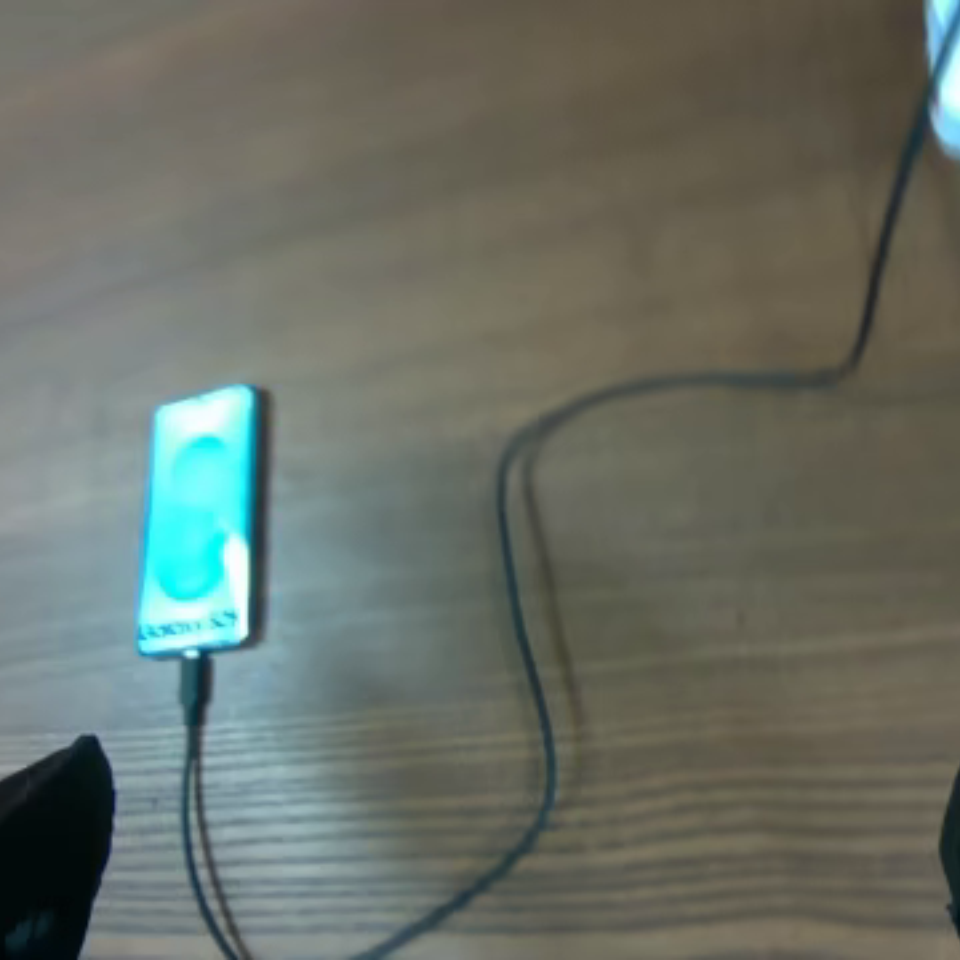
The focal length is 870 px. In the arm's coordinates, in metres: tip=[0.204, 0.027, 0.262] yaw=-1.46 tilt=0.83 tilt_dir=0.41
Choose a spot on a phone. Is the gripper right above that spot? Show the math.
Phone: at (198, 609)
Where the gripper would land: (738, 798)
Offset right in the image: about -0.266 m
Offset up in the image: about 0.089 m
Image right, in the arm's axes = (cos(yaw), sin(yaw)) = (cos(-1.46), sin(-1.46)) = (0.111, -0.994)
Image up, in the arm's axes = (-sin(yaw), cos(yaw)) = (0.994, 0.111)
Move = offset right * image right + offset up * image up = -0.266 * (0.111, -0.994) + 0.089 * (0.994, 0.111) = (0.059, 0.274) m
Target = tip + move = (0.204, 0.027) + (0.059, 0.274) = (0.263, 0.301) m
Distance to move = sqrt(0.059^2 + 0.274^2) = 0.280 m
Lined up (within 0.02 m)? 0.280 >= 0.02, so no
